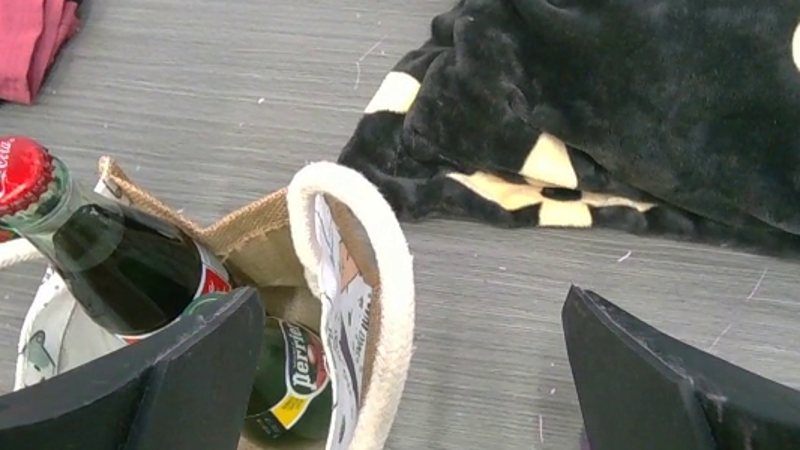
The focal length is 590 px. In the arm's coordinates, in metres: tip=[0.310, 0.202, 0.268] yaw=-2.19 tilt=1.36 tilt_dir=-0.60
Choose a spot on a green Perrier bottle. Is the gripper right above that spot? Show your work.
Green Perrier bottle: at (293, 401)
Where the gripper would land: (415, 325)
Gap right in the image ≈ -0.064 m
Gap up in the image ≈ 0.004 m
Image right, in the arm's axes = (cos(yaw), sin(yaw)) = (cos(-2.19), sin(-2.19)) = (-0.580, -0.814)
Image up, in the arm's axes = (-sin(yaw), cos(yaw)) = (0.814, -0.580)
Move = gap right * image right + gap up * image up = -0.064 * (-0.580, -0.814) + 0.004 * (0.814, -0.580) = (0.040, 0.050) m
New position = tip + move = (0.310, 0.202) + (0.040, 0.050) = (0.350, 0.252) m
Length of the move = sqrt(0.040^2 + 0.050^2) = 0.064 m
Lined up (within 0.02 m)? 0.064 >= 0.02, so no
